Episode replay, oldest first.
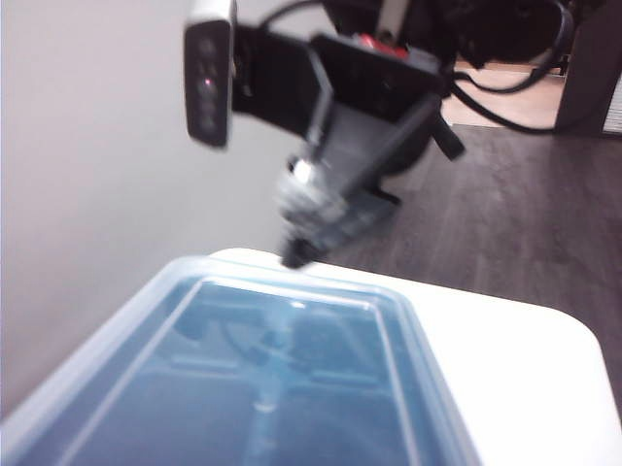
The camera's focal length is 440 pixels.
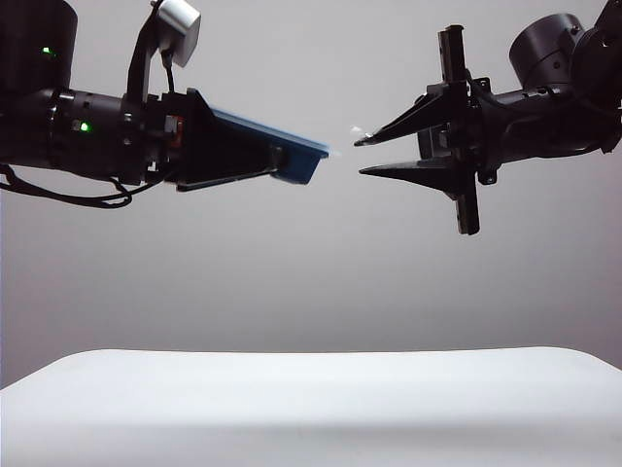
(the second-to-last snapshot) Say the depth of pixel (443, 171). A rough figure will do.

2.47 m

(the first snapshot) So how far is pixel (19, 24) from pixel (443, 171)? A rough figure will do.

2.17 m

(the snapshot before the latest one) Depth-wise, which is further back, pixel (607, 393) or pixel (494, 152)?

Pixel (494, 152)

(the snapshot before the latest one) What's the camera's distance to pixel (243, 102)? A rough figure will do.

0.24 m

